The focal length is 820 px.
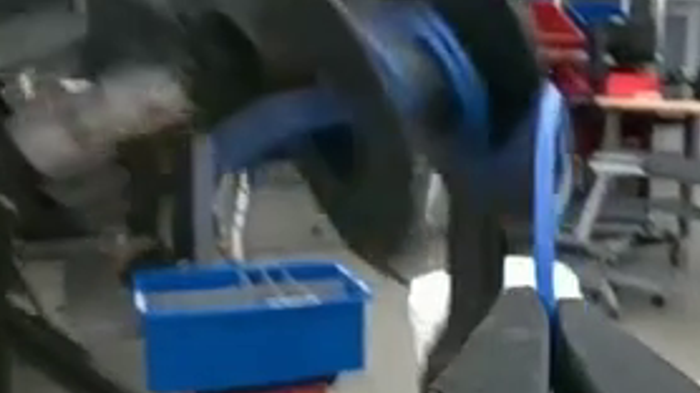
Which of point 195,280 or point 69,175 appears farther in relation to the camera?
point 195,280

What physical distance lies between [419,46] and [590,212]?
11.701ft

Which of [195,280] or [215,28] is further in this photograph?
[195,280]

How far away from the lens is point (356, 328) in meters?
2.052

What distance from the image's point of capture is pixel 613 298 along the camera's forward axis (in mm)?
3628

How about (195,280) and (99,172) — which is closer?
(99,172)

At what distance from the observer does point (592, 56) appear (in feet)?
14.939

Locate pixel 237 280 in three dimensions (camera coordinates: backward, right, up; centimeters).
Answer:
(-223.0, -28.6, -22.3)

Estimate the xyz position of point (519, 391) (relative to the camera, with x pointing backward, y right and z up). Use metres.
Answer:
(-0.074, 0.016, -0.018)

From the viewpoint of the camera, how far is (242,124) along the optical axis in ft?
0.774

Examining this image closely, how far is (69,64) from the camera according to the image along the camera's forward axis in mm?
243

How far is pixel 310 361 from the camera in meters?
2.036

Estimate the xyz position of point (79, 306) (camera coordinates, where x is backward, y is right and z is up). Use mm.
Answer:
(-2822, -867, -357)

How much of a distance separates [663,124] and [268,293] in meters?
2.637

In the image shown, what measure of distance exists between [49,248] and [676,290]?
9.189 ft

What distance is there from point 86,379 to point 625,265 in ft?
12.850

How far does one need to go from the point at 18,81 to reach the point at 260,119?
6.6 cm

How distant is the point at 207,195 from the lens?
285.5cm

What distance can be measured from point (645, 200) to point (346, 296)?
7.215 feet

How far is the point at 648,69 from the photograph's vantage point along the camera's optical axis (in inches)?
174.33

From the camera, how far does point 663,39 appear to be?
4.715 m
